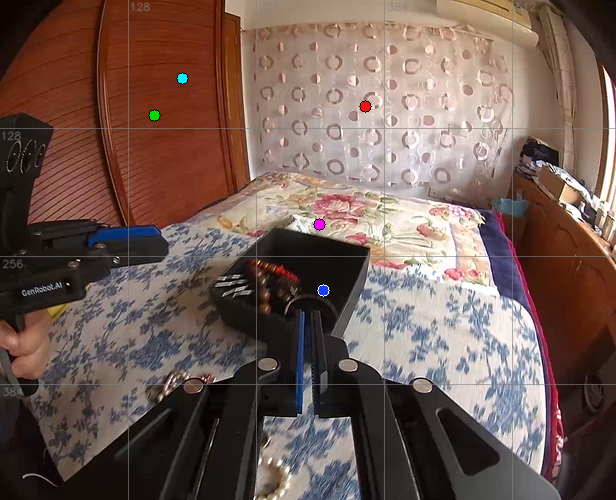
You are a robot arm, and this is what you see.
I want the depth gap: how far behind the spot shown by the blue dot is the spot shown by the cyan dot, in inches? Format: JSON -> {"result_in": 18.6}
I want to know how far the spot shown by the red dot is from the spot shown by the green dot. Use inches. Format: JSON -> {"result_in": 61.3}
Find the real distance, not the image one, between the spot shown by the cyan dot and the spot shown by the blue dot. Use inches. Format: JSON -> {"result_in": 46.4}
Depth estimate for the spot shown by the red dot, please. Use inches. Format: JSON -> {"result_in": 62.7}
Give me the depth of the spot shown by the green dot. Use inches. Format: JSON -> {"result_in": 28.3}
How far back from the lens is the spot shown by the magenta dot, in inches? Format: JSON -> {"result_in": 40.0}
